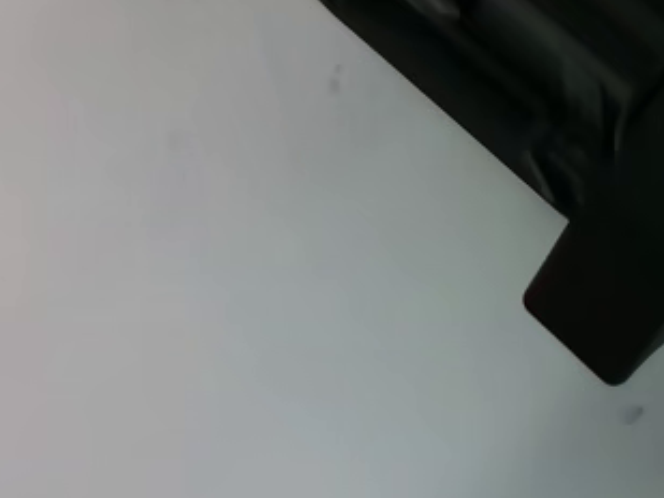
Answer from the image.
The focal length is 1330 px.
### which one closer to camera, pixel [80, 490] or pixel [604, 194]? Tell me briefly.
It's pixel [604, 194].

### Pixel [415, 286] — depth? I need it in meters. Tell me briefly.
0.335 meters or so.

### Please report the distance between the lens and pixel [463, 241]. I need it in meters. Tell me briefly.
That's 0.335 meters.

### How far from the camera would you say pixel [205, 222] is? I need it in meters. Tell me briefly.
0.353 meters from the camera.

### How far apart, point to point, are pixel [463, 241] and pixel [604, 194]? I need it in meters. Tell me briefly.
The distance is about 0.122 meters.

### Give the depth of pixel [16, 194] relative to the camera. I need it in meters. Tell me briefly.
Looks like 0.371 meters.

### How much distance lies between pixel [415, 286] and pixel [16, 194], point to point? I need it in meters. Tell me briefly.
The distance is about 0.115 meters.

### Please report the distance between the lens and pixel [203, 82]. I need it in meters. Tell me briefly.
Approximately 0.365 meters.

